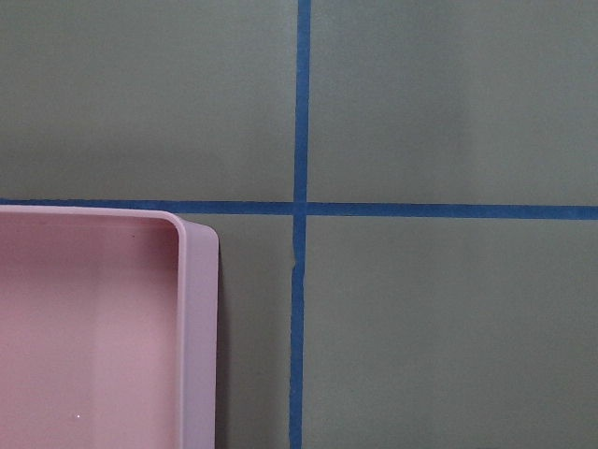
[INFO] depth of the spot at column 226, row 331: 34 centimetres
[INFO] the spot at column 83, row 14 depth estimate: 35 centimetres
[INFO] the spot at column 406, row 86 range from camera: 33 centimetres
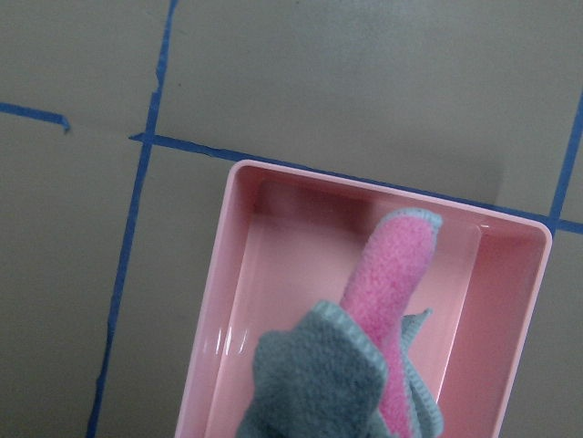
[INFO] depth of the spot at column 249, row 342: 42 centimetres
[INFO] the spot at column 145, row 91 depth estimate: 42 centimetres
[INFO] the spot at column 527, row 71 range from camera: 40 centimetres
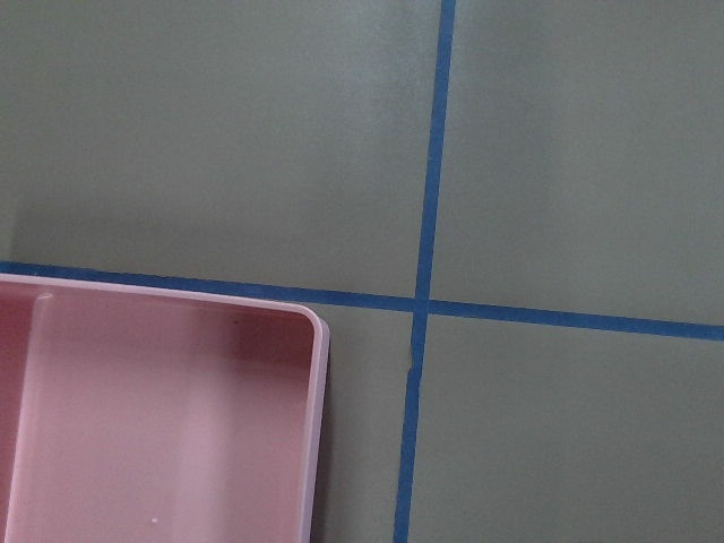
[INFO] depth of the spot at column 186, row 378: 38 centimetres
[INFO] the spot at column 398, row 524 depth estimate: 37 centimetres
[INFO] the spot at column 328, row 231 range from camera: 38 centimetres
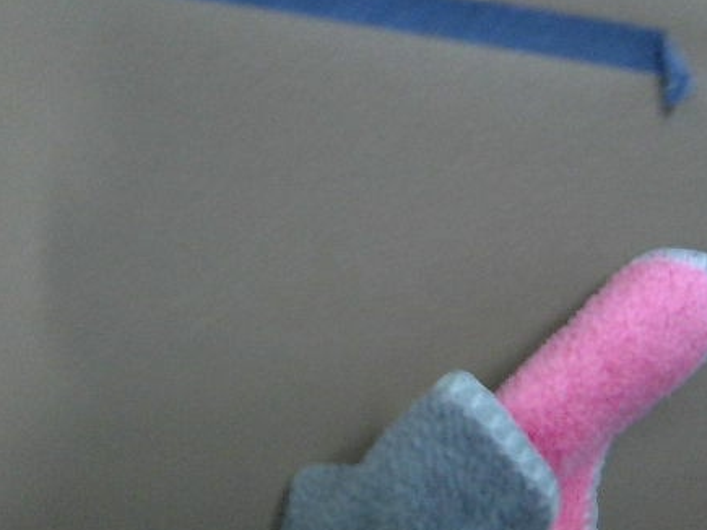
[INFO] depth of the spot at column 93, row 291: 18 centimetres
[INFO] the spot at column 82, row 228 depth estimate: 18 centimetres
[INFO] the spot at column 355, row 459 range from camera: 18 centimetres
